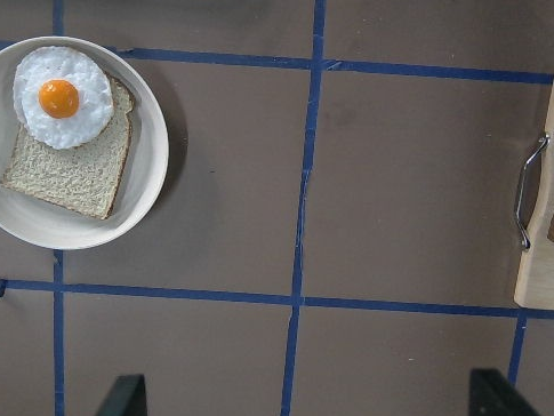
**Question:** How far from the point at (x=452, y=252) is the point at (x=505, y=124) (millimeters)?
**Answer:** The point at (x=505, y=124) and the point at (x=452, y=252) sit about 135 millimeters from each other.

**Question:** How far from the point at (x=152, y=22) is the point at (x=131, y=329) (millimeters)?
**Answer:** The point at (x=131, y=329) and the point at (x=152, y=22) sit about 307 millimeters from each other.

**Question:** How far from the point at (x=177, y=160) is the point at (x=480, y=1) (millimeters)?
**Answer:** The point at (x=480, y=1) and the point at (x=177, y=160) sit about 320 millimeters from each other.

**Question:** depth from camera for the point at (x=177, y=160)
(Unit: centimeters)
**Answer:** The point at (x=177, y=160) has a depth from the camera of 51.5 centimeters.

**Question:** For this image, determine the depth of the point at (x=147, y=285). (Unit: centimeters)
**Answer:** Looking through the camera, the point at (x=147, y=285) is about 54.1 centimeters away.

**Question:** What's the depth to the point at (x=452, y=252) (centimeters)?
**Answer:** The point at (x=452, y=252) appears at a camera distance of 54.1 centimeters.

